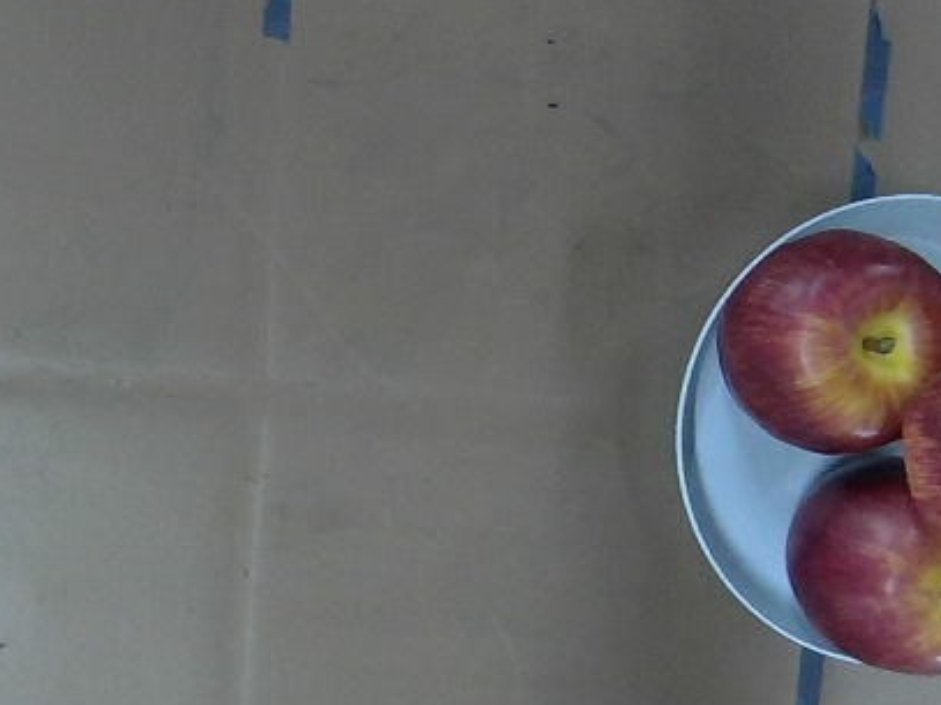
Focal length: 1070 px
[request] So the gripper opens to 10 centimeters. Is the apple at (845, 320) narrow enough for it?
[reply] yep
[request] The direction from the plate at (743, 481) to the apple in the image: down or up?
[reply] up
[request] For the plate at (743, 481) to end up horizontally centred in the image, which way sideways does it need to move?
[reply] left
